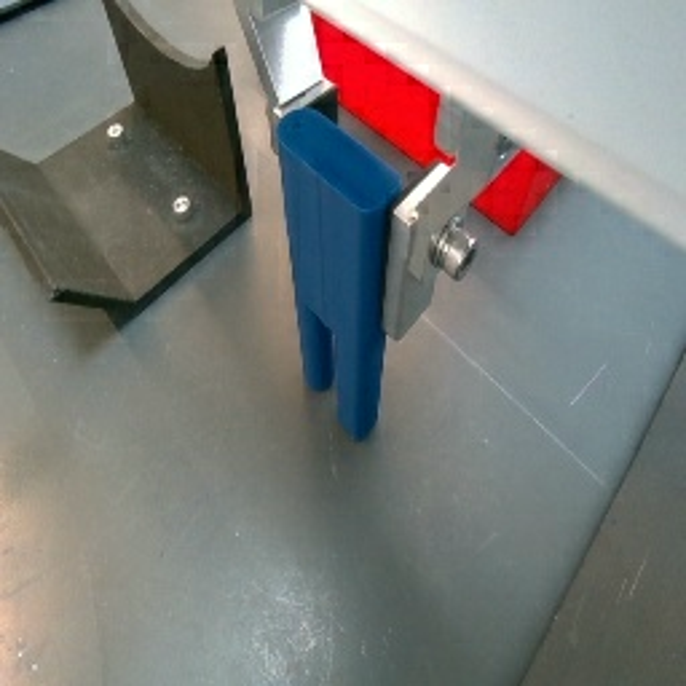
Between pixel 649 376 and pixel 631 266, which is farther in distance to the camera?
pixel 631 266

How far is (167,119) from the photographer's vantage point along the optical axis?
25.6 centimetres

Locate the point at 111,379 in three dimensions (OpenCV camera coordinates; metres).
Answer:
(-0.108, 0.013, 0.200)

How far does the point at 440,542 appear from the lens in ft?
0.547

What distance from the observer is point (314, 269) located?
138 millimetres

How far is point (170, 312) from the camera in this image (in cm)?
21.7

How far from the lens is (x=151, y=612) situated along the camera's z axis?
15.6 centimetres

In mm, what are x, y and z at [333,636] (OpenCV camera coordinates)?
(-1, 81, 153)

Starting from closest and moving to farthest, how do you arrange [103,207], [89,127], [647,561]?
[647,561] < [103,207] < [89,127]

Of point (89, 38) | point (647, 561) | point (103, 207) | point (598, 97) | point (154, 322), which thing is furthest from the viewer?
point (89, 38)

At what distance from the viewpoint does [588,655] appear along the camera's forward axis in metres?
0.133

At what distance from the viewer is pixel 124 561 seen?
0.164 m

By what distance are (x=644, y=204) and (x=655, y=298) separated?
0.655ft

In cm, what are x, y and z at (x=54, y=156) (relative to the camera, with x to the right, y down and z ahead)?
(-17.7, -8.8, 26.2)

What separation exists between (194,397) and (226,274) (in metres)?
0.057

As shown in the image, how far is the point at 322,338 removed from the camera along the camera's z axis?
175 millimetres

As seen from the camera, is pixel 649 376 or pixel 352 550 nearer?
pixel 352 550

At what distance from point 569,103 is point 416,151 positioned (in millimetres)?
208

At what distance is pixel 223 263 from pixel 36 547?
12.9 cm

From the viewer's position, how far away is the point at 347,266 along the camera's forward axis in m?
0.123

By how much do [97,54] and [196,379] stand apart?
25.4 centimetres

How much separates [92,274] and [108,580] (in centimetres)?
10.8

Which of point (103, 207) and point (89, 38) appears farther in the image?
point (89, 38)
